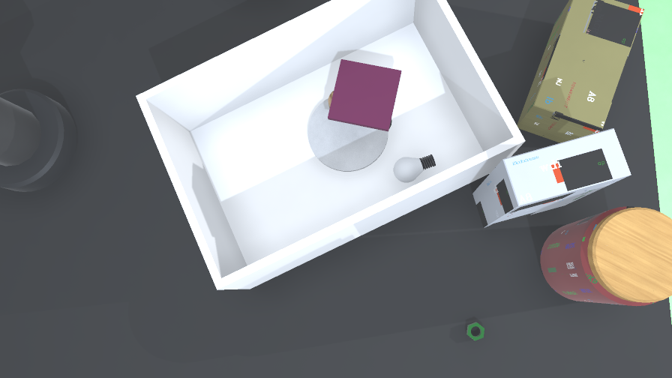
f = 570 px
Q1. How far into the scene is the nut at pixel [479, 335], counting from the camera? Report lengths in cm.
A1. 57.8 cm

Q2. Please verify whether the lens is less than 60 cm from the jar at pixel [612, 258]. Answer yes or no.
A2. yes

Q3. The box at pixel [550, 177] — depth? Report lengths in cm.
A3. 43.7 cm

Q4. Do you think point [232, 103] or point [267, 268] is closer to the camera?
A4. point [267, 268]

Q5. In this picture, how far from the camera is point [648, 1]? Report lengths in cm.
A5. 126.1 cm

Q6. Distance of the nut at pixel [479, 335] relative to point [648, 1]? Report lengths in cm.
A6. 104.2 cm

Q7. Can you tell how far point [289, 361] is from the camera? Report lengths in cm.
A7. 60.0 cm

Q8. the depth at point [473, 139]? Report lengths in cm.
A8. 61.8 cm

